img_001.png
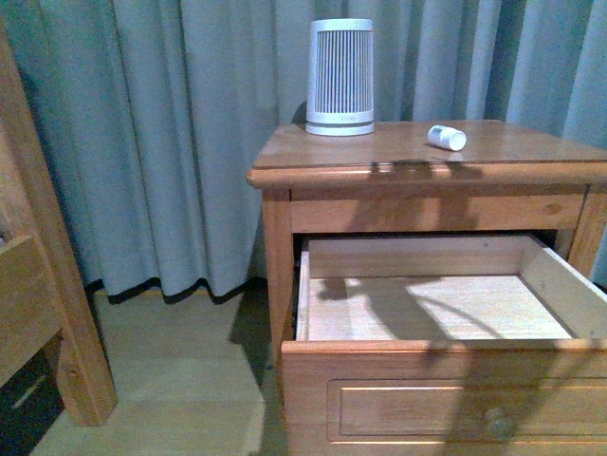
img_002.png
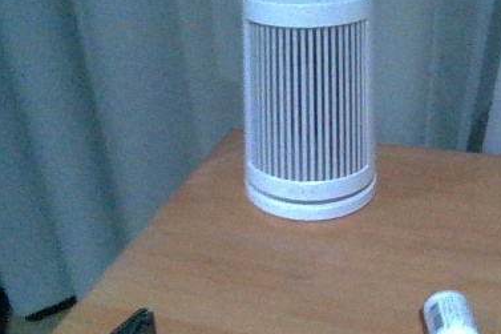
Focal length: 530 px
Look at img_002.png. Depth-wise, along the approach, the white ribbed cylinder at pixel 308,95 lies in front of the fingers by 334 millimetres.
